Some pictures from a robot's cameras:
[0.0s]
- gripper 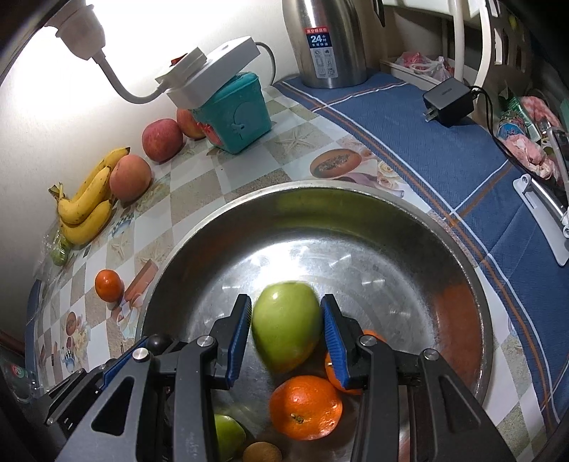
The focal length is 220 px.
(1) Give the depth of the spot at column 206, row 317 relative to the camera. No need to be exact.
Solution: Its depth is about 16 centimeters.
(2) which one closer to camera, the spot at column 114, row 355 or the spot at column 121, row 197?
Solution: Closer: the spot at column 114, row 355
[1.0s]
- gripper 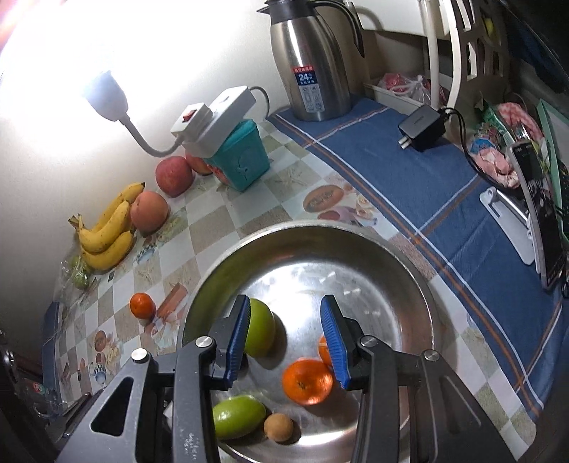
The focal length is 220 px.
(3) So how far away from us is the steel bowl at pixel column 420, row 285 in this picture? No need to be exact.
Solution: The camera is 15 centimeters from the steel bowl at pixel column 420, row 285.
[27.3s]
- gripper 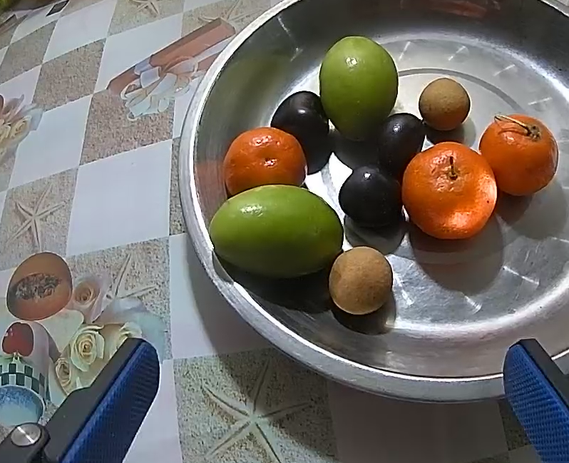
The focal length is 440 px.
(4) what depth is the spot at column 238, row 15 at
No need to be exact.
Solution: The camera is 28 centimeters from the spot at column 238, row 15.
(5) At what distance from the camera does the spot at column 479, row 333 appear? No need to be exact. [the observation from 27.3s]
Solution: About 16 centimeters from the camera.
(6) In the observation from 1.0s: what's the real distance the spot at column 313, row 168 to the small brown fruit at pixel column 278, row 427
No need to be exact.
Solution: Around 31 centimeters, point to point.
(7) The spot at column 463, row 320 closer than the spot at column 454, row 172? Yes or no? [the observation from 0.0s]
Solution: yes
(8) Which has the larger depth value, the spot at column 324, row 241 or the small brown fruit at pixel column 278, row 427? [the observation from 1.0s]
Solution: The spot at column 324, row 241 sits farther back.
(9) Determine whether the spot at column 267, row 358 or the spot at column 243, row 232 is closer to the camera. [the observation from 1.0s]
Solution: The spot at column 267, row 358 sits closer.
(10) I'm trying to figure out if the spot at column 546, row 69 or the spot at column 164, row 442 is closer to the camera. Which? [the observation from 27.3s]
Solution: Closer: the spot at column 164, row 442
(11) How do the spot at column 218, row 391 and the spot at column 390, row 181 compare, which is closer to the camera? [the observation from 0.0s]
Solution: The spot at column 218, row 391 is closest.
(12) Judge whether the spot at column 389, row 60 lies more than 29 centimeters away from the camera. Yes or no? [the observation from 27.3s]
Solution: no
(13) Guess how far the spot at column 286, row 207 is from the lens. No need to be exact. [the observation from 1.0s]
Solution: Its depth is about 27 centimeters.
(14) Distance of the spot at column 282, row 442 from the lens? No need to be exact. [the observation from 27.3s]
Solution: 16 centimeters from the camera.
